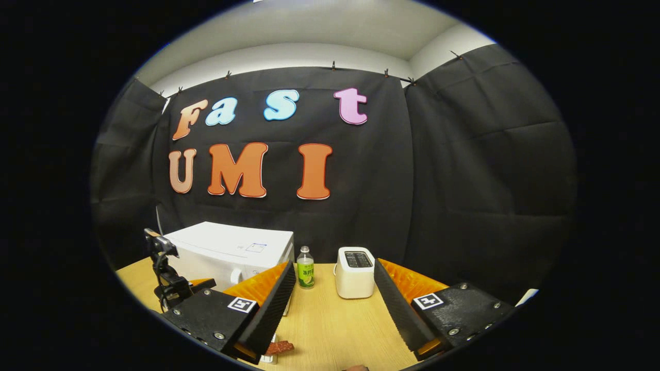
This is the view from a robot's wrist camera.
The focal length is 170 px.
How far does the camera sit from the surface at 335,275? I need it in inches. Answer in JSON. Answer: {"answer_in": 23.3}
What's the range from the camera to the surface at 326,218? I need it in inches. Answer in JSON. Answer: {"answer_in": 32.0}
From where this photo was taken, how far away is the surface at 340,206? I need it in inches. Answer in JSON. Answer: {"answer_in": 32.2}
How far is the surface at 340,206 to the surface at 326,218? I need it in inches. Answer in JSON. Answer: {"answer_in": 3.8}
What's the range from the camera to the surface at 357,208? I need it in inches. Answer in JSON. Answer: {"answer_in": 32.6}
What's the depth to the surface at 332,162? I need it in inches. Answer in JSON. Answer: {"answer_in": 32.0}
